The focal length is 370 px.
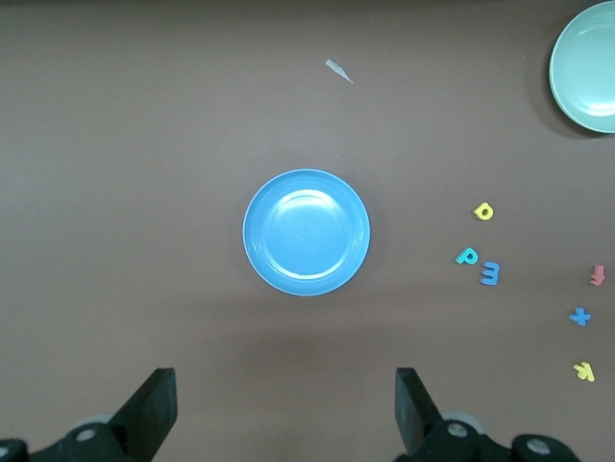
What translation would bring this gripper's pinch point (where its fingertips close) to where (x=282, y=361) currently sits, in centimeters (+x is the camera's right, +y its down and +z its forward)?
(-3.5, 14.6, 45.1)

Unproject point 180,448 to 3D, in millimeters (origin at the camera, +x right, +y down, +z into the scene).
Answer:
(-219, 358, 622)

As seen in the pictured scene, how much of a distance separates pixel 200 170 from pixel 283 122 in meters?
0.154

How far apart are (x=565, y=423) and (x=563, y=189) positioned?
396 millimetres

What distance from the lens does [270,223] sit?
1.946 ft

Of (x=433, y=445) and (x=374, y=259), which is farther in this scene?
(x=374, y=259)

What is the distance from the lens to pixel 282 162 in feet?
1.956

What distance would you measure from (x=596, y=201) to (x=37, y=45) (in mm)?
928

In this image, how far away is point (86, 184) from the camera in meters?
0.595

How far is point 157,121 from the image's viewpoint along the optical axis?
590 millimetres

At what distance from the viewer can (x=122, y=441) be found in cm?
11.1

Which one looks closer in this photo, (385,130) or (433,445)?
(433,445)

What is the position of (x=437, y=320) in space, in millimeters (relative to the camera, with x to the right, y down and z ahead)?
(210, 140, 614)

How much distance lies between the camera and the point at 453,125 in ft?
1.949

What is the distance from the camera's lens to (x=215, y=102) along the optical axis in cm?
58.9

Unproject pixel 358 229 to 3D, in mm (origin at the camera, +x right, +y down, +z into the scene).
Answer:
(76, -9, 587)

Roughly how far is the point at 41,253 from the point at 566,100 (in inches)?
34.73

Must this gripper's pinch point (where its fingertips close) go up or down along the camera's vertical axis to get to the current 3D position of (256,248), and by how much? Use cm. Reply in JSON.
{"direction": "up", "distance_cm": 4.1}

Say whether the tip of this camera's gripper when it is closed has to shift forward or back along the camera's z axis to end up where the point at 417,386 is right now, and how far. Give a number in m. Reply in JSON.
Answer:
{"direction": "back", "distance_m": 0.033}

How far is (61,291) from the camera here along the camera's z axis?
60.6 cm

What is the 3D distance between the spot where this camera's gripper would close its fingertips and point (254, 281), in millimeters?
450

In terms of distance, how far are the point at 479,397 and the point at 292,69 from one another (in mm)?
621

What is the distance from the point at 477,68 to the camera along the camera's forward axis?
0.589m

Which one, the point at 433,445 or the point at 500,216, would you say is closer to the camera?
the point at 433,445

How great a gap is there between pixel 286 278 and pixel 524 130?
45.0cm
